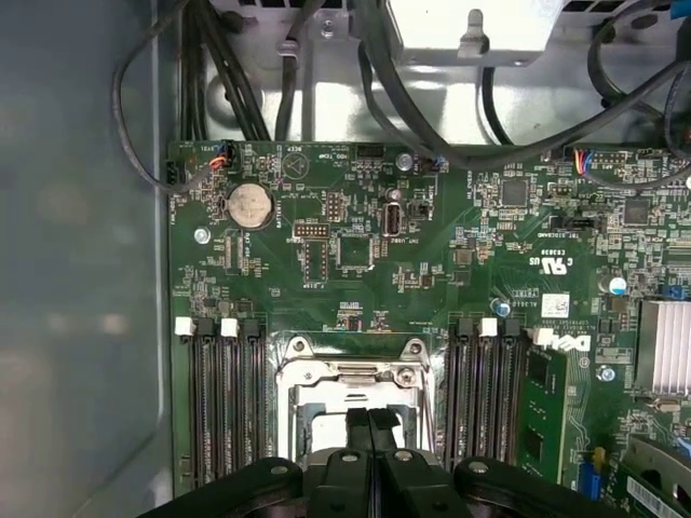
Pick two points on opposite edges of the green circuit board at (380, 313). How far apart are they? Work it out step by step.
Real span ~ 22.4 cm
Opposite edges: (171, 307), (637, 321)
Span in pixels = sqrt((637 - 171)**2 + (321 - 307)**2) = 466 px
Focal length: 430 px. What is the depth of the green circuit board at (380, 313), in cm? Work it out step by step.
Depth = focal length * real span / span in pixels = 430 * 22.4 / 466 = 20.7 cm
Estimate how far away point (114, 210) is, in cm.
16.2
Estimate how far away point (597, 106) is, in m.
0.21
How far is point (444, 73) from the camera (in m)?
0.21
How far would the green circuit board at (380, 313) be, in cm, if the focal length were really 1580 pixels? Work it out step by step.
Depth = focal length * real span / span in pixels = 1580 * 22.4 / 466 = 75.9 cm
